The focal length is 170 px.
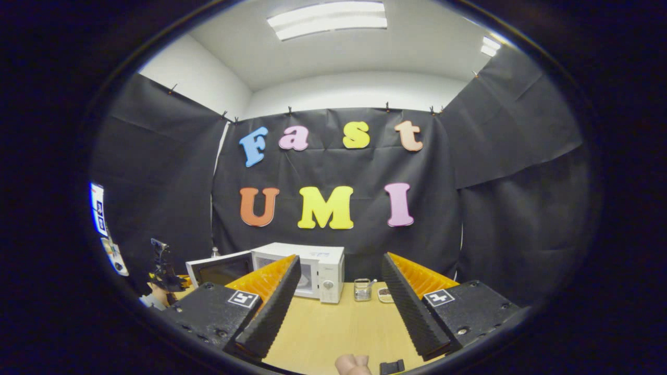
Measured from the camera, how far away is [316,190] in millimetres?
953

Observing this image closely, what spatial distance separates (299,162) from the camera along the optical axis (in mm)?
1013

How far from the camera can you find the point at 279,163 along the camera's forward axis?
104.8 cm

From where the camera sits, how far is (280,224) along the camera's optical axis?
96.1cm

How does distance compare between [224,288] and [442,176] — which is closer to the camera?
[224,288]

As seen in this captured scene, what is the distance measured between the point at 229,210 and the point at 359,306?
1.085 meters

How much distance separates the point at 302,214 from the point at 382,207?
45.7cm

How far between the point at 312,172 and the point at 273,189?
0.288m

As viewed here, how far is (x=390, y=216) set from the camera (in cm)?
84.4

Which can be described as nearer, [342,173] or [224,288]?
[224,288]

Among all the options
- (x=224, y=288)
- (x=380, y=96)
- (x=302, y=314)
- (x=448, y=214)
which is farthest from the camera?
(x=380, y=96)

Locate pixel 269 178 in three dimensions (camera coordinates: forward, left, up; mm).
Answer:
(1038, 440, 99)

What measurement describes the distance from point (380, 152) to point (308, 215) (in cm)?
59.2

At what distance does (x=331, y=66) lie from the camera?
124.9cm

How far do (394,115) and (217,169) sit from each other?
1.438 m

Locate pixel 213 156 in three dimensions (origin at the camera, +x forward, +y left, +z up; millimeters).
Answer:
(1122, 1054, 345)

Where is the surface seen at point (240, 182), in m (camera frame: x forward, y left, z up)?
(1.066, 0.692, 0.078)

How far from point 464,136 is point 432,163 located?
0.964 ft

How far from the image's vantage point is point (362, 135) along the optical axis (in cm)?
96.7

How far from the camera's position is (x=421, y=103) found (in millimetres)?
1081

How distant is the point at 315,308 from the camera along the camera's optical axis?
481 millimetres

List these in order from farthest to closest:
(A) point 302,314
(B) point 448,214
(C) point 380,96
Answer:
1. (C) point 380,96
2. (B) point 448,214
3. (A) point 302,314

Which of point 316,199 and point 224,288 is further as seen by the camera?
point 316,199
